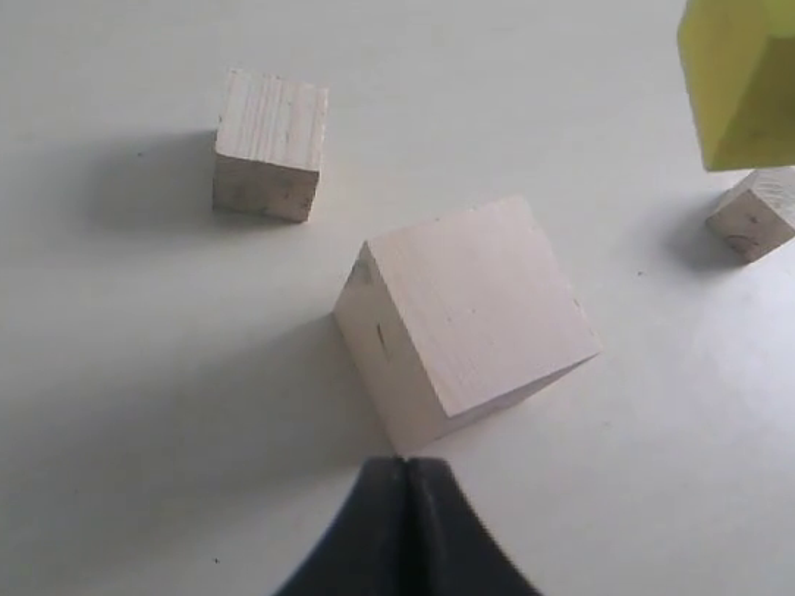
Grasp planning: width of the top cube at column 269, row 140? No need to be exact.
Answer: Best guess: 48 millimeters.
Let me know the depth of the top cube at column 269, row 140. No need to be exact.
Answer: Its depth is about 338 millimeters.
